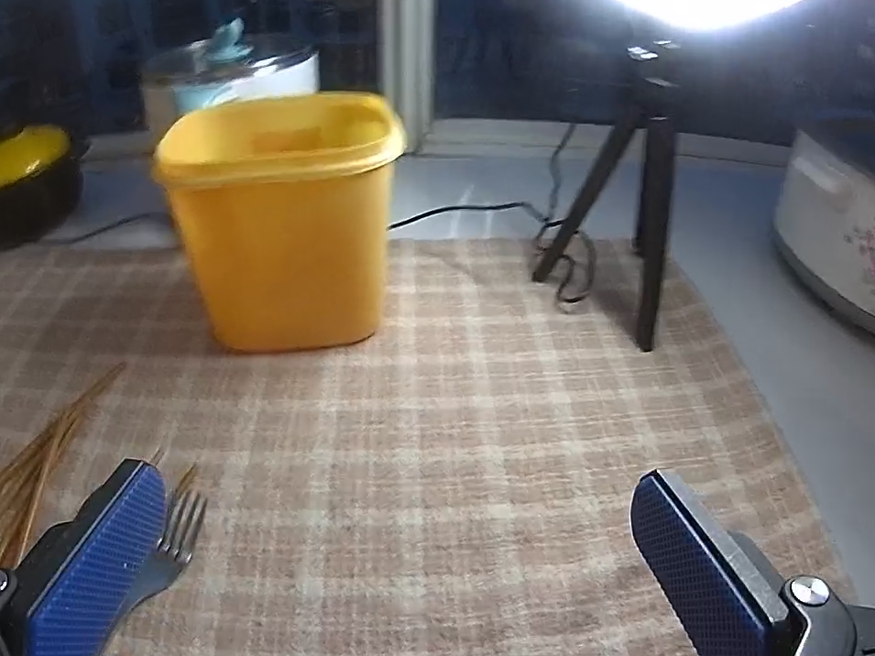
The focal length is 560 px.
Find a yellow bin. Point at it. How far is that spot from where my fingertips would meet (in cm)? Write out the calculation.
Where the fingertips would meet: pixel (399, 455), depth ≈ 12.9 cm
Yellow bin: pixel (289, 233), depth ≈ 30.9 cm
Ahead = object depth − fingertip depth = 30.9 − 12.9 = 18.0 cm
Right of the fingertips ≈ -5.9 cm
Down from the fingertips ≈ -7.4 cm
Distance = √(ahead² + right² + down²) = √(18.0² + (-5.9)² + (-7.4)²) = 20.3 cm
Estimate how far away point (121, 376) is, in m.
0.351
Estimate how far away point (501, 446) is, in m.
0.309
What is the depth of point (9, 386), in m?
0.337
